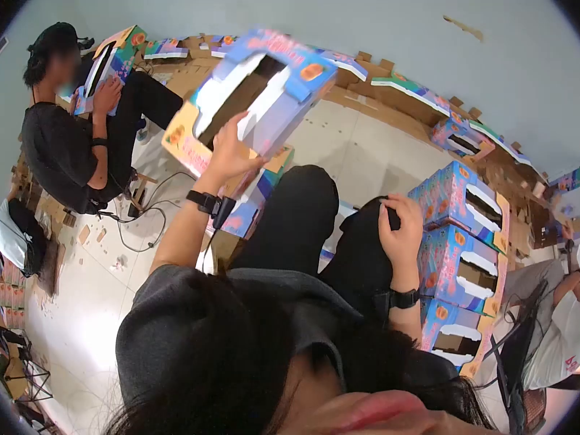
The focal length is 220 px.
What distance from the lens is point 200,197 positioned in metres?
0.39

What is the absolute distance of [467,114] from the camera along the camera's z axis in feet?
2.89

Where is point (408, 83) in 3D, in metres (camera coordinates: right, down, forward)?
(0.650, -0.731, 0.921)

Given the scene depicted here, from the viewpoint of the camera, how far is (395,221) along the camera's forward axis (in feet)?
1.19

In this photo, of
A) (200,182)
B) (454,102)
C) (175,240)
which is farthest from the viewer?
(454,102)

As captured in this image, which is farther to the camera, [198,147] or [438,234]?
[438,234]

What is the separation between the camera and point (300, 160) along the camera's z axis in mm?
1106

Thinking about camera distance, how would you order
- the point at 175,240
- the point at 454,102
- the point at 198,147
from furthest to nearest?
1. the point at 454,102
2. the point at 198,147
3. the point at 175,240

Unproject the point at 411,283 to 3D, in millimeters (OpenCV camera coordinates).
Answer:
(219, 120, 346)

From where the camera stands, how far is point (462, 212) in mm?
608

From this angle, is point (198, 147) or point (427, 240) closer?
point (198, 147)

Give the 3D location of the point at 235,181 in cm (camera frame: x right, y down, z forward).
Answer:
(-12.0, -7.8, 47.3)

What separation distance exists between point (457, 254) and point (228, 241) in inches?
27.67

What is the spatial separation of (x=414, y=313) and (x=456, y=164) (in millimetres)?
623

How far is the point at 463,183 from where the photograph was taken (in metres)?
0.63

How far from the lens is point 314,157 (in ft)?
3.62

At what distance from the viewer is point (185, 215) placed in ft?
1.17

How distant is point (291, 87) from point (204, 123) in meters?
0.21

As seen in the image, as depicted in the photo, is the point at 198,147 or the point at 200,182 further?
the point at 198,147

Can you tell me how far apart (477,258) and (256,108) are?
0.84 metres

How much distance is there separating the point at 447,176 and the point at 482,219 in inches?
8.67

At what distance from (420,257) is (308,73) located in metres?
0.74

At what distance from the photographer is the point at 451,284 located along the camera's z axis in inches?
21.37
